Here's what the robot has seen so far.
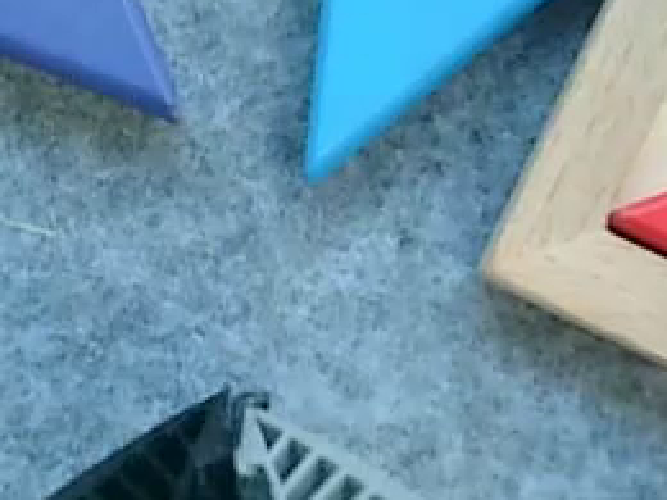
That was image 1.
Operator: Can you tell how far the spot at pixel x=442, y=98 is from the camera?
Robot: 13.5 cm
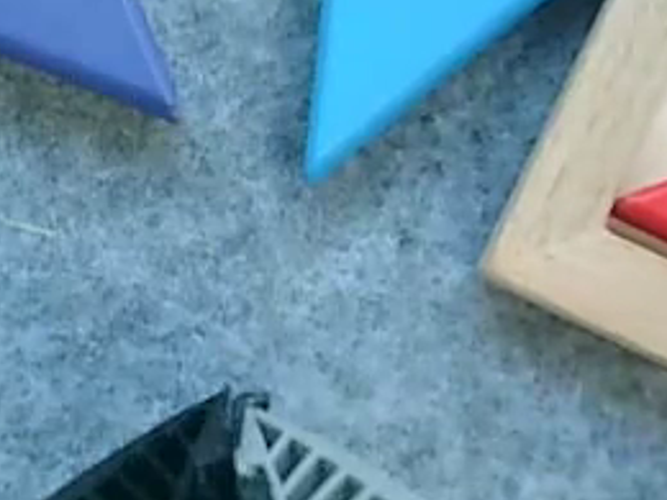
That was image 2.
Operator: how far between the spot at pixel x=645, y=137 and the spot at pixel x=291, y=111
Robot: 4.0 cm
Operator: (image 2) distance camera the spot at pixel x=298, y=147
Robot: 13.5 cm
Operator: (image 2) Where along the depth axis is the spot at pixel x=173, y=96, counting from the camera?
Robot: 12.8 cm
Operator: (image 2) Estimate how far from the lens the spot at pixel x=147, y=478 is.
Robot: 11.3 cm
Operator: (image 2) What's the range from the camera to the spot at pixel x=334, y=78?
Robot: 12.6 cm
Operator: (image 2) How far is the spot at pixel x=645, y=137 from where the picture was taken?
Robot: 12.9 cm
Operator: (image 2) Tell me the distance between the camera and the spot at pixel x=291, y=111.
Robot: 13.5 cm
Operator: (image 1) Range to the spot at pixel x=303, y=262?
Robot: 13.4 cm
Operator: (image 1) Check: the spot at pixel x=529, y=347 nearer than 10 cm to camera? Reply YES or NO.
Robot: NO
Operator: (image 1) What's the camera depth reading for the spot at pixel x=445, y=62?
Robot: 12.6 cm
